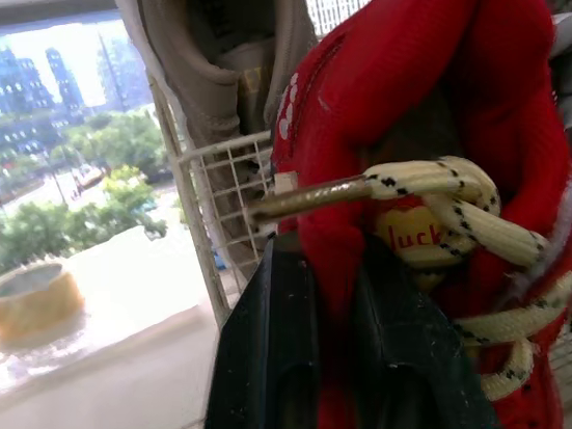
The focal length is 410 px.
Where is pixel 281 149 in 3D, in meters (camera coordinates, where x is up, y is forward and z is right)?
(0.014, 0.090, -0.001)

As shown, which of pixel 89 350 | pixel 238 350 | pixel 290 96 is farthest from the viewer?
pixel 89 350

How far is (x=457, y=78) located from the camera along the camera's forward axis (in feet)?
0.241

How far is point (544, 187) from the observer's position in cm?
6.7

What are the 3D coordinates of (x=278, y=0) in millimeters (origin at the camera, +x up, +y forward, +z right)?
(92, 173, -3)

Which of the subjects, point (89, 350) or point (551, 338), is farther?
point (89, 350)

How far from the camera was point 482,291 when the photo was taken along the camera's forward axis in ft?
0.237

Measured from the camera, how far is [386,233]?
0.245 feet

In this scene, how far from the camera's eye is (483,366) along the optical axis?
0.076m

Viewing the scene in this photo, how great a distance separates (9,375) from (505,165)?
393mm

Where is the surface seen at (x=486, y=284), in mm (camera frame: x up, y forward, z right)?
(-12, 71, 35)

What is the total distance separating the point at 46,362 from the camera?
1.112 ft

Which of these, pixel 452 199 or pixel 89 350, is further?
pixel 89 350

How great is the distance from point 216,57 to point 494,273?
14.6 centimetres

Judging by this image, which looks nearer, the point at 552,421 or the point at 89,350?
the point at 552,421

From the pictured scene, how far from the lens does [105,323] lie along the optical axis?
376 mm

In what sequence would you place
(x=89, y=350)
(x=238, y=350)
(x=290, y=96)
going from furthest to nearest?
(x=89, y=350) → (x=290, y=96) → (x=238, y=350)

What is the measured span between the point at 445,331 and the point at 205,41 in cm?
15.4

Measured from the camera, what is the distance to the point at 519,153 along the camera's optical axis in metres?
0.073

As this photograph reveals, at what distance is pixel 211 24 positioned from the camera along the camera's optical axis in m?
0.173

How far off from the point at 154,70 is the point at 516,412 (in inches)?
6.60

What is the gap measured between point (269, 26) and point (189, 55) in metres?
0.038
